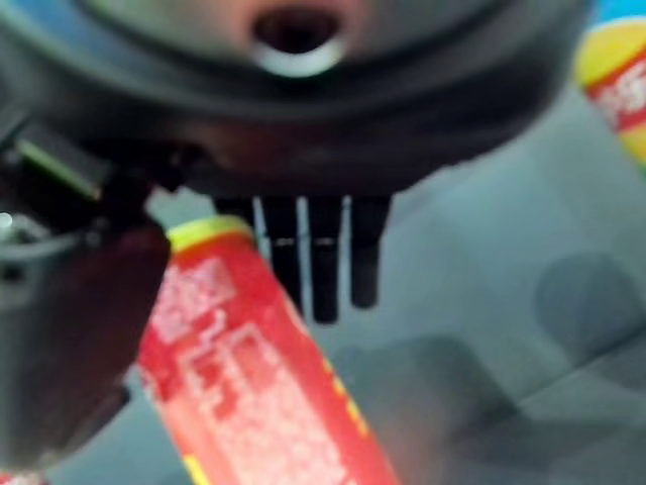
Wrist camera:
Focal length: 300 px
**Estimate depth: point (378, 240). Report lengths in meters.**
0.120

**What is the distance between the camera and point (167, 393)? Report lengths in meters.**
0.099

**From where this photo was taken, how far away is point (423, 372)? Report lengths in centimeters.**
26.6

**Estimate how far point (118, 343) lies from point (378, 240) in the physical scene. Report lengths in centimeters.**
9.1

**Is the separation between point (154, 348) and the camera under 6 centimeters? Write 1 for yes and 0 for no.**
0

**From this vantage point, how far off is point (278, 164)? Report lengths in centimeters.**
6.7

